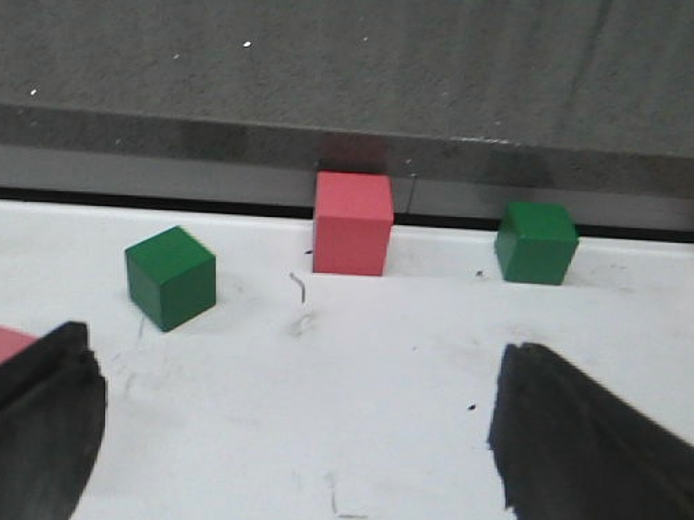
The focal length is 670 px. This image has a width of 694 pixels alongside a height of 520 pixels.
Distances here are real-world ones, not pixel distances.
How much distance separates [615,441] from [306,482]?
14.00 inches

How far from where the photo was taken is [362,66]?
2.088ft

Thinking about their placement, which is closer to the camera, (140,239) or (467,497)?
(467,497)

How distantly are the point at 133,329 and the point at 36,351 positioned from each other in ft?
1.345

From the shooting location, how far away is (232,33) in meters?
0.662

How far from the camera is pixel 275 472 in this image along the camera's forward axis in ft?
1.365

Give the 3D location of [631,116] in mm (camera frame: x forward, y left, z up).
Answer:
(611, -254, 129)

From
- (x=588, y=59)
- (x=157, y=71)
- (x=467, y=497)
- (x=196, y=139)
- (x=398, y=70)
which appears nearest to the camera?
(x=467, y=497)

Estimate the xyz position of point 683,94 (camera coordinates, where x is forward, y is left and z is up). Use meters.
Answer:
(0.657, -0.322, 0.159)

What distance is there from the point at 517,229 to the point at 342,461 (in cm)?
23.8

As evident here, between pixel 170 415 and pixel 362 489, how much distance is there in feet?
0.432

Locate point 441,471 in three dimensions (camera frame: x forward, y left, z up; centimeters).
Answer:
(43.1, -5.9, -13.2)

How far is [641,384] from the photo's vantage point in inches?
19.82

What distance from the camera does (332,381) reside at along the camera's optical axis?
18.62 inches

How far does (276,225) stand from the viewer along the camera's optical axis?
0.594 metres

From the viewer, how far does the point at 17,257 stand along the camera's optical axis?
0.528 meters

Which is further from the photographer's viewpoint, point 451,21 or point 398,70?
point 451,21

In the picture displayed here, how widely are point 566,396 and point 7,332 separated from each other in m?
0.383

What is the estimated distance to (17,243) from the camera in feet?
1.770

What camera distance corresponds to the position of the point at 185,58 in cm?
61.1

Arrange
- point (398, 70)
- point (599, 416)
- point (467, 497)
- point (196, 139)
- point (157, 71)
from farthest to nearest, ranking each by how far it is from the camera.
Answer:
point (398, 70) > point (157, 71) > point (196, 139) > point (467, 497) > point (599, 416)

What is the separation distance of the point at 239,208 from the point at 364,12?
0.947 ft

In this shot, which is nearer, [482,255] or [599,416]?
[599,416]
